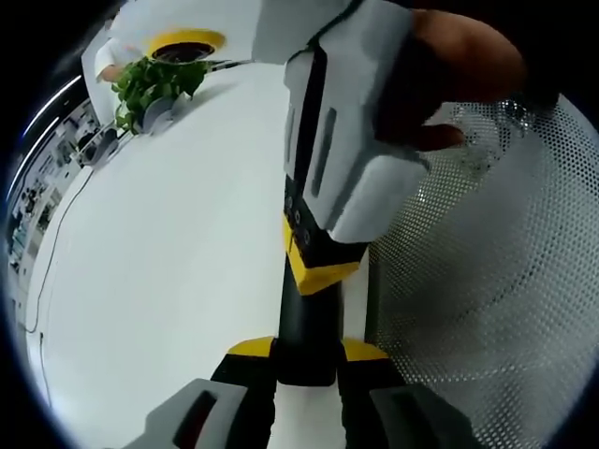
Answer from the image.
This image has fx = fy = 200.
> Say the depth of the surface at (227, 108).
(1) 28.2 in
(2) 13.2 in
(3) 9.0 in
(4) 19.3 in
(2) 13.2 in
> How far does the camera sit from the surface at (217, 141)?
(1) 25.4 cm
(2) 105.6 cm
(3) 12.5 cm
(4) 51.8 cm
(1) 25.4 cm
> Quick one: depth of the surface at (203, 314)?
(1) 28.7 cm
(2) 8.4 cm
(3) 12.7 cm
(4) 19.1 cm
(3) 12.7 cm
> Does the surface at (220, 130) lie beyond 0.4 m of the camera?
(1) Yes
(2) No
(2) No
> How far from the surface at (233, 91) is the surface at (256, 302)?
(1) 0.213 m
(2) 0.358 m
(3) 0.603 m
(3) 0.603 m
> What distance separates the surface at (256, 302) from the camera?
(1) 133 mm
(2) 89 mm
(1) 133 mm
